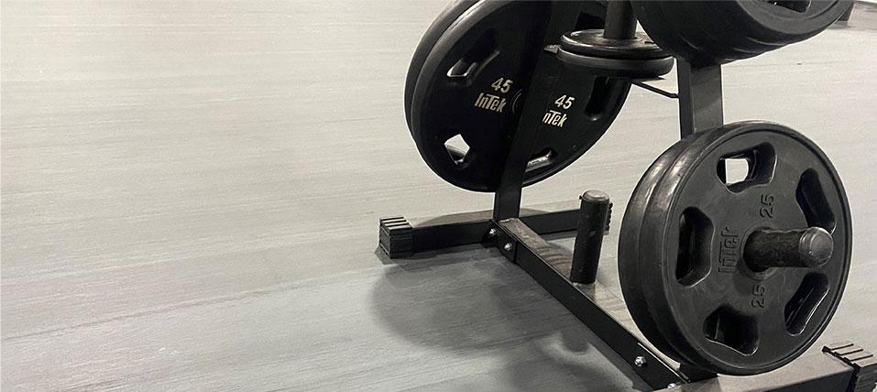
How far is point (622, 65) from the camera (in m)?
1.013
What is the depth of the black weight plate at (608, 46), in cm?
102.0
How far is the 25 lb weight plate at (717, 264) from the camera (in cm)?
87.2
